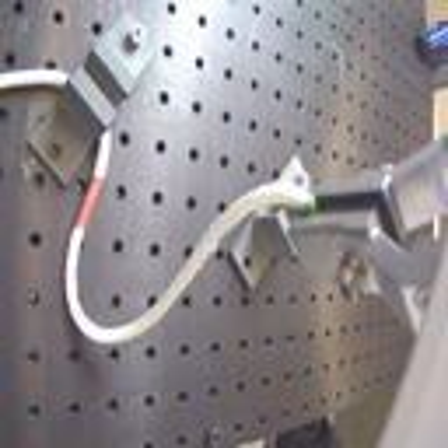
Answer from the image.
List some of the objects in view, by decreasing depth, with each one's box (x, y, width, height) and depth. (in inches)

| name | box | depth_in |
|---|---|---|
| blue plastic object | [416, 21, 32, 45] | 17.2 |
| gray metal clamp bracket | [231, 158, 73, 132] | 10.6 |
| gray metal clamp bracket | [28, 10, 126, 176] | 6.8 |

